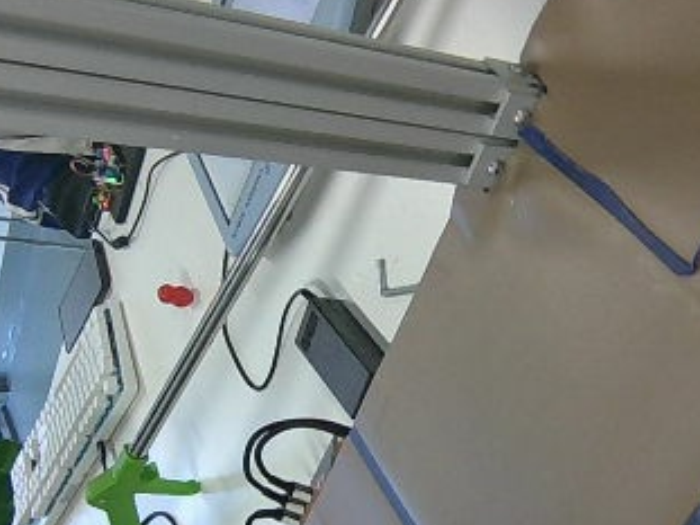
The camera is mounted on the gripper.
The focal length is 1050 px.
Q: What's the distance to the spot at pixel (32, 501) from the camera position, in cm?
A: 141.8cm.
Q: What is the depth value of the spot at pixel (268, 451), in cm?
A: 91.3cm.
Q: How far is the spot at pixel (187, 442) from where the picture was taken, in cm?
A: 107.6cm.
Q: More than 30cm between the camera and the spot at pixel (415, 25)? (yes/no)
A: Yes.
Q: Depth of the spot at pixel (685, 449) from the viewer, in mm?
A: 477mm.
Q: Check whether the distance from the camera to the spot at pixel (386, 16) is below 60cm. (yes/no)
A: No.
